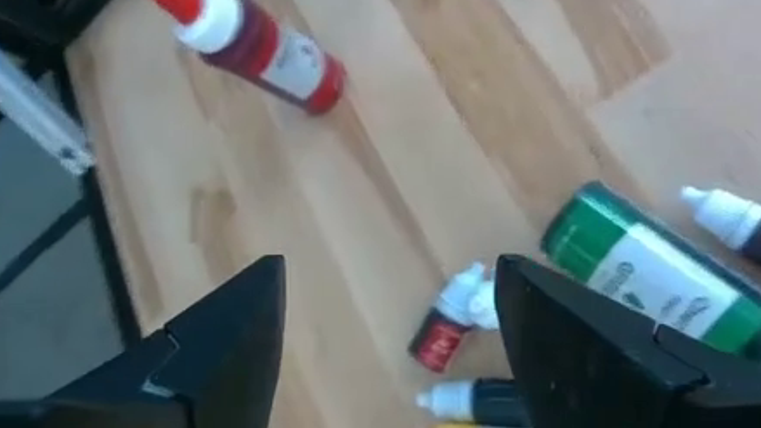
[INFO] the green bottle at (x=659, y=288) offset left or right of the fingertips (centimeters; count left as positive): -9
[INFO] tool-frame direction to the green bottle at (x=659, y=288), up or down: down
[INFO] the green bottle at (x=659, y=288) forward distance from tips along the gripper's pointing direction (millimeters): 63
